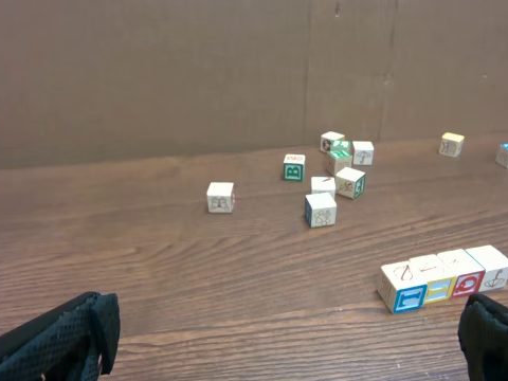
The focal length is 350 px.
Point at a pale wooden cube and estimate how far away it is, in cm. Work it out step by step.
Position in the image: (219, 191)
Edges: (220, 182), (220, 212)
Span in the image = 212 - 182 = 30 px
True span ≈ 3.8 cm
Depth = focal length * true span / span in the image = 350 * 3.8 / 30 = 44.3 cm
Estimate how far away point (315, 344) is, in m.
0.279
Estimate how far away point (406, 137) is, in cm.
66.8
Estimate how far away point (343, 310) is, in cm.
30.9
